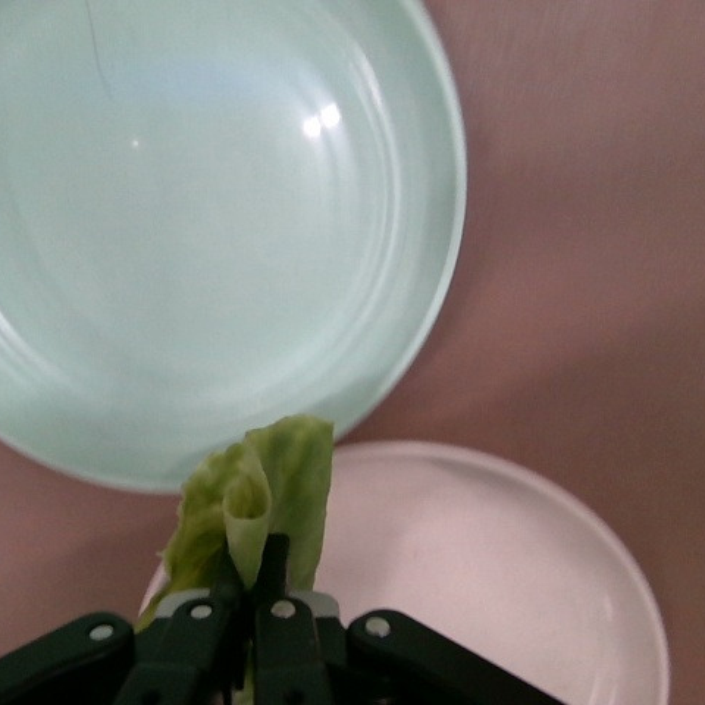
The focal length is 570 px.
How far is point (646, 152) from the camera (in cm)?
19.3
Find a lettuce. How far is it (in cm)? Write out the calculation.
Location: (259, 488)
Opposite edges: (179, 507), (319, 553)
Size in the image = √((319 - 179)² + (553 - 507)²) = 147 px
True size ≈ 4.0 cm
Distance from the camera = focal length × true size / size in the image = 570 × 4.0 / 147 = 15.5 cm
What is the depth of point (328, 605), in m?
0.13
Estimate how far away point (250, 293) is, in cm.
20.3
